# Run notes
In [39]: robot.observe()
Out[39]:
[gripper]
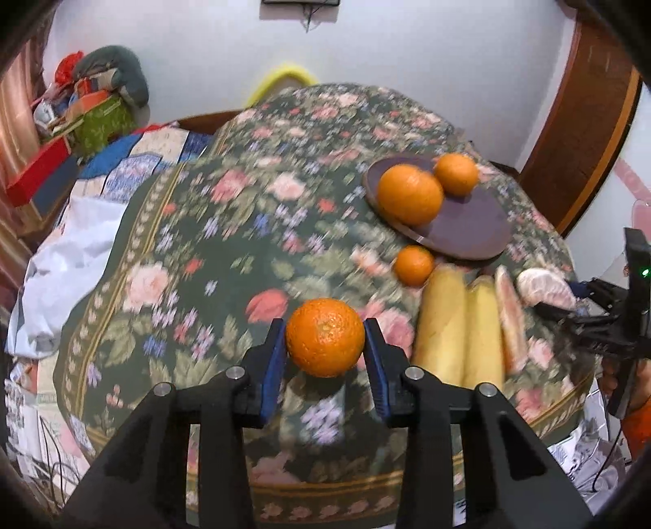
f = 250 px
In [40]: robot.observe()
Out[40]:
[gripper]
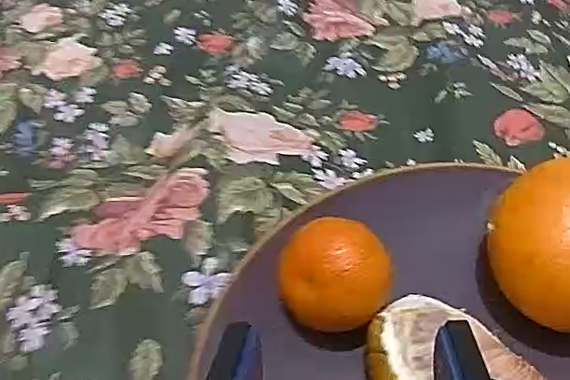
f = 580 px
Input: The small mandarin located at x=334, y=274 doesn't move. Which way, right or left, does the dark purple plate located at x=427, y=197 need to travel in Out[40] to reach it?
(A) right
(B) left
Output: (B) left
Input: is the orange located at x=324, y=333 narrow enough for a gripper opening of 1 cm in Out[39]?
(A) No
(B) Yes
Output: (A) No
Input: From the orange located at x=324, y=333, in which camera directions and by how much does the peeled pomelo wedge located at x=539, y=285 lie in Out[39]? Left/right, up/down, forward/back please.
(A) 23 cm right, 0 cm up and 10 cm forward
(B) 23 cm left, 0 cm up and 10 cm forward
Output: (A) 23 cm right, 0 cm up and 10 cm forward
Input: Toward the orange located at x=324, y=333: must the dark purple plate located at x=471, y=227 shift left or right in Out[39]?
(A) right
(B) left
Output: (B) left
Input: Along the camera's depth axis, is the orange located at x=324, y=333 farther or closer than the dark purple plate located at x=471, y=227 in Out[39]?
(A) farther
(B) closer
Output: (B) closer
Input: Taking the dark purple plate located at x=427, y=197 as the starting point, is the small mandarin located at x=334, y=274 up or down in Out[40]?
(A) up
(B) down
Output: (B) down
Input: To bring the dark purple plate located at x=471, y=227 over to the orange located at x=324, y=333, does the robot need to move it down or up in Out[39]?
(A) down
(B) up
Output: (A) down
